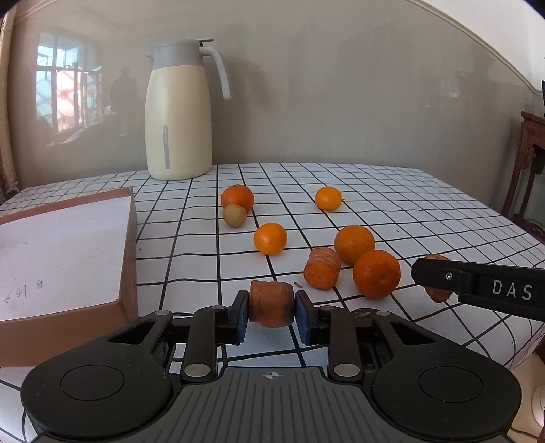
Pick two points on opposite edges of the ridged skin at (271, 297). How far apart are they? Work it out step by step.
True size ≈ 2.6 cm
Edge pixels: (271, 327), (272, 281)
Size in the image = √((272 − 271)² + (327 − 281)²) = 46 px
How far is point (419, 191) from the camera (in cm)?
45.8
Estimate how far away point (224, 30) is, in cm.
42.6
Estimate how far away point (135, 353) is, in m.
0.062
